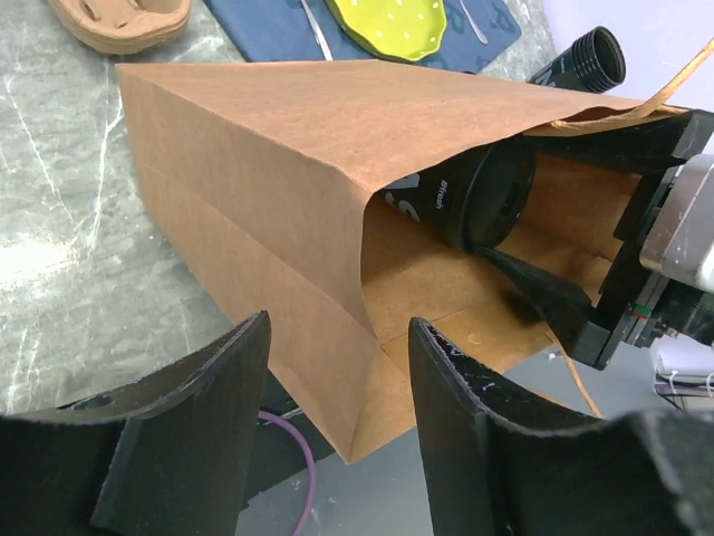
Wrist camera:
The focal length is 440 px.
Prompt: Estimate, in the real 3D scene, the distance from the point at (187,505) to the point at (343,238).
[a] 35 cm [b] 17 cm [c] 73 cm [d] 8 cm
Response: d

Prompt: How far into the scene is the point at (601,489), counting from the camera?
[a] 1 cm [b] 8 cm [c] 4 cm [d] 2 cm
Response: c

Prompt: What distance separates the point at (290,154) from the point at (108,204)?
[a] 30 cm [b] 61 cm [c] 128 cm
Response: a

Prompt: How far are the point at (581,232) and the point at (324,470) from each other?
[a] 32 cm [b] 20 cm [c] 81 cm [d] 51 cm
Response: a

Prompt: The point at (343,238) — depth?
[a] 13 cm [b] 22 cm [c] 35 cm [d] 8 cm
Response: a

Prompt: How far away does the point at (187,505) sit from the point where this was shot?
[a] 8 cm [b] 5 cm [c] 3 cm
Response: a

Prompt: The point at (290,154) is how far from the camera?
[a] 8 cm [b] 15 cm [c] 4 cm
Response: b

